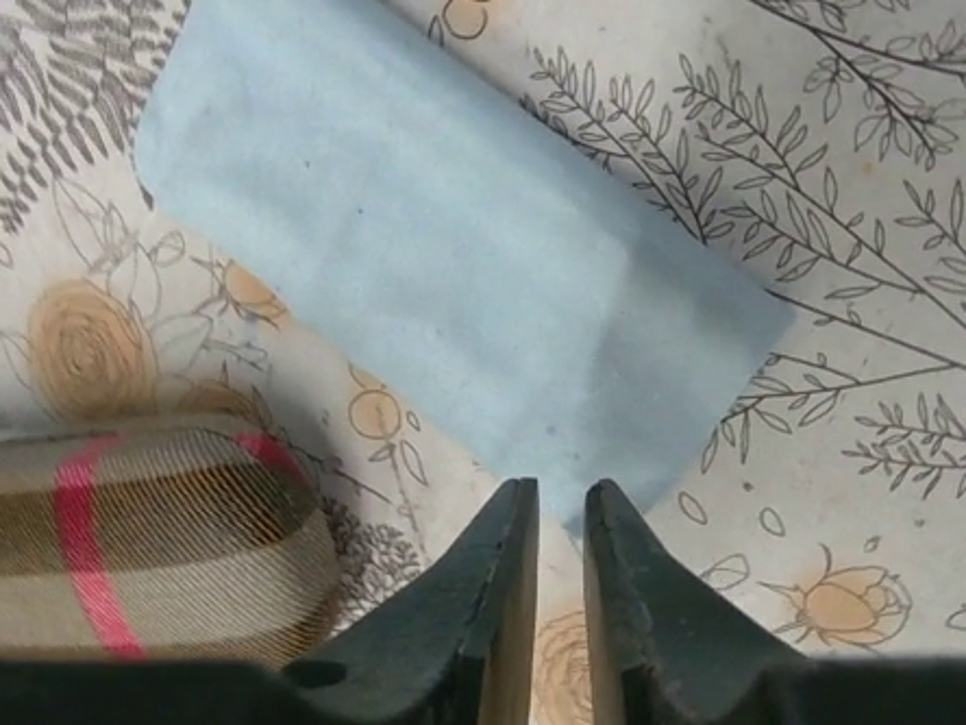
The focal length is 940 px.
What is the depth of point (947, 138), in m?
0.15
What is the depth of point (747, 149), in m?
0.17
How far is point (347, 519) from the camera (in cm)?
21.4
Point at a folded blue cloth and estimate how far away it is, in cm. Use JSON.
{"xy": [460, 266], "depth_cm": 19.0}
